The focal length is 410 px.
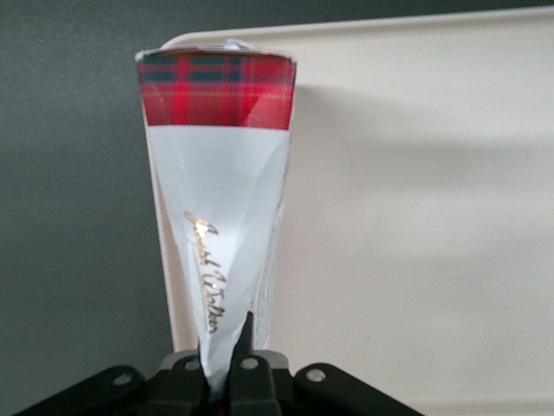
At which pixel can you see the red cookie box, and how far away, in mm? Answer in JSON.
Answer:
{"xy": [217, 206], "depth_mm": 117}

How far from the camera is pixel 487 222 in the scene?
26.4cm

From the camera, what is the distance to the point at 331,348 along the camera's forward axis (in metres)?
0.285

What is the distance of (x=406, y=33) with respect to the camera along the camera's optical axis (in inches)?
9.34

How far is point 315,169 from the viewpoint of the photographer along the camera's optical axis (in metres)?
0.255

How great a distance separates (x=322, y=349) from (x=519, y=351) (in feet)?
0.439

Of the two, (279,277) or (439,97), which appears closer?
(439,97)

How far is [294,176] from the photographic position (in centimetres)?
25.6

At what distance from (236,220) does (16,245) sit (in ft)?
0.739

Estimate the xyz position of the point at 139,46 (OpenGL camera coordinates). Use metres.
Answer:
(-0.083, 0.097, -0.237)

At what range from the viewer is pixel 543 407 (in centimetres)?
29.7

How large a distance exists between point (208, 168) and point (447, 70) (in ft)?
0.616

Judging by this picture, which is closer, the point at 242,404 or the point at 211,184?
the point at 242,404

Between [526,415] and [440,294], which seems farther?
[526,415]

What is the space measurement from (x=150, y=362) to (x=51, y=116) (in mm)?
183

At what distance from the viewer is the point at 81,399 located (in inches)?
3.87

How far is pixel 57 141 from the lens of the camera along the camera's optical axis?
0.822 ft

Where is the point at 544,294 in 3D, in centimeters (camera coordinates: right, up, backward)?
(17.6, -5.7, -27.6)
